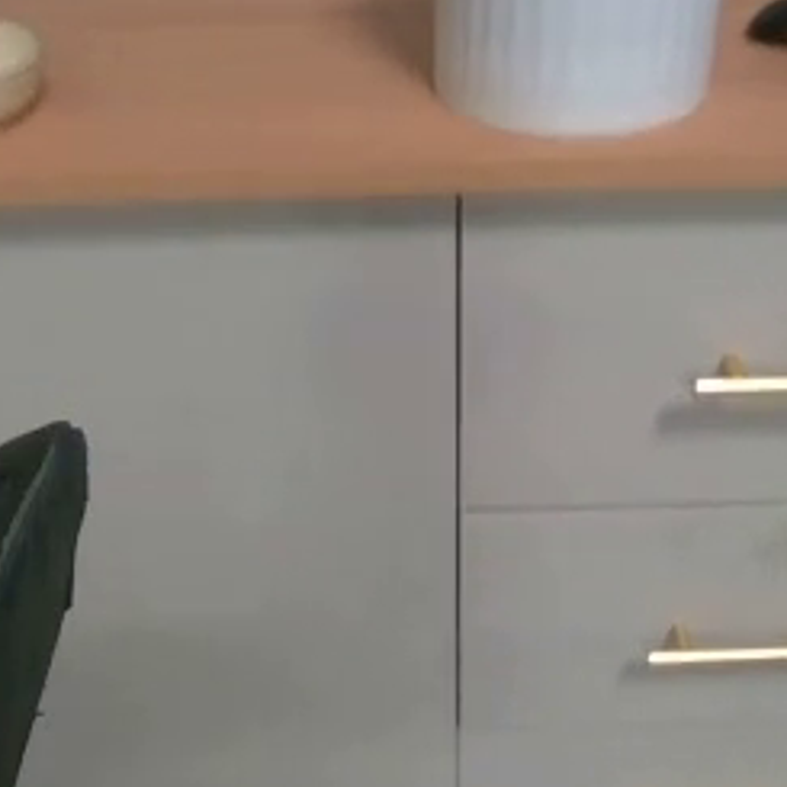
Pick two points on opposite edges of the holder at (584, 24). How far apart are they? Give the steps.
True size ≈ 13.4 cm
Opposite edges: (435, 24), (717, 24)
Apparent size = 717 − 435 = 282 px
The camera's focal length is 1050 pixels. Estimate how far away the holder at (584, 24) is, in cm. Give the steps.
Depth = focal length × true size / apparent size = 1050 × 13.4 / 282 = 49.9 cm
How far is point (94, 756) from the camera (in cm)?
81.4
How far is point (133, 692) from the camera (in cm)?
76.0
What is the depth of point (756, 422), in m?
0.60
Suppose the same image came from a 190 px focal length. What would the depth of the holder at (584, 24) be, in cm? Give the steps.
Depth = focal length × true size / apparent size = 190 × 13.4 / 282 = 9.0 cm
